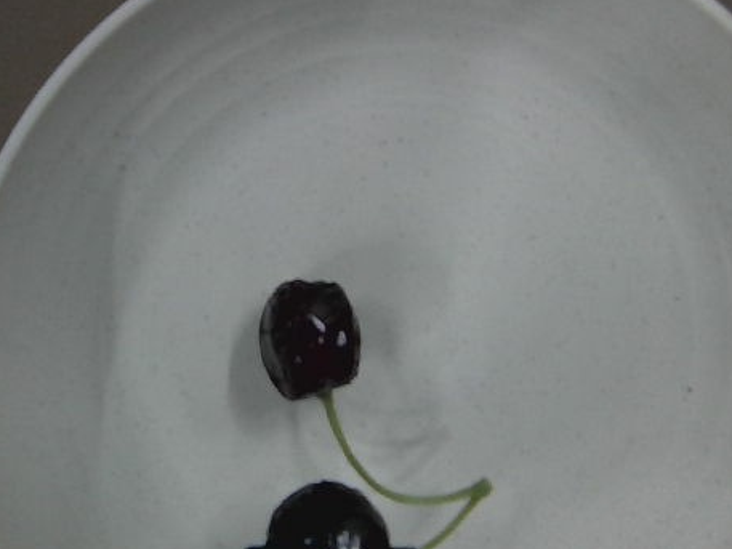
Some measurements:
width across the red cherry: 0.9 inches.
the cream-white plate observed depth: 6.2 inches.
